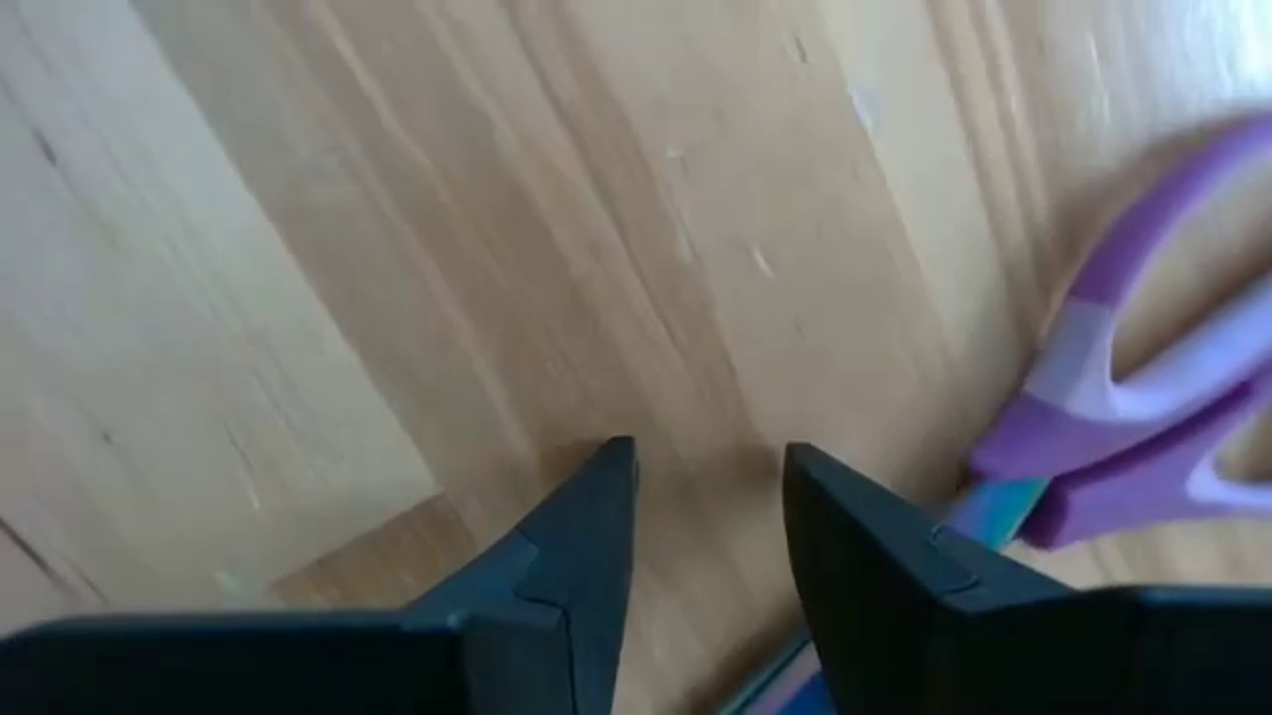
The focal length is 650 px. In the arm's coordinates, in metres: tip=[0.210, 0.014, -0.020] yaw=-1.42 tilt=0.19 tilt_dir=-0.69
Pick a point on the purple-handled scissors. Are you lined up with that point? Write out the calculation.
Purple-handled scissors: pixel (1098, 449)
Going straight down, the gripper lands at: (710, 468)
Gap right in the picture: about 0.074 m
Gap up in the picture: about 0.000 m
Picture right, in the arm's axes = (cos(yaw), sin(yaw)) = (cos(-1.42), sin(-1.42)) = (0.150, -0.989)
Picture up, in the arm's axes = (-sin(yaw), cos(yaw)) = (0.989, 0.150)
Move = gap right * picture right + gap up * picture up = 0.074 * (0.150, -0.989) + 0.000 * (0.989, 0.150) = (0.011, -0.073) m
Target = tip + move = (0.210, 0.014) + (0.011, -0.073) = (0.221, -0.059) m
Distance to move = sqrt(0.011^2 + (-0.073)^2) = 0.074 m
Lined up (within 0.02 m)? 0.074 >= 0.02, so no
